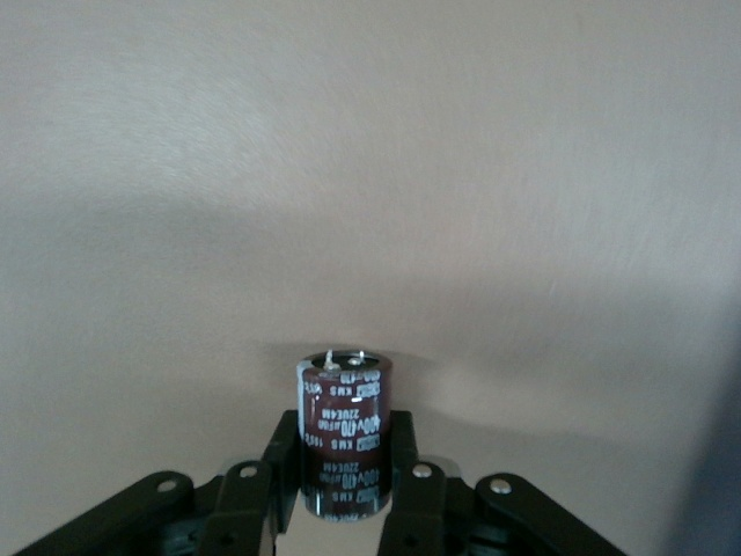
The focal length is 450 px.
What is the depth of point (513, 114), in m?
0.153
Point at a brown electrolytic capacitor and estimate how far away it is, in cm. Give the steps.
Position in the image: (345, 411)
Edges: (344, 350), (344, 519)
Size in pixels = 519 - 350 = 169 px
Physical size: about 5.0 cm
Distance from the camera = focal length * physical size / size in pixels = 450 * 5.0 / 169 = 13.3 cm
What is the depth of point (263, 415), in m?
0.172
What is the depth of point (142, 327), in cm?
17.0
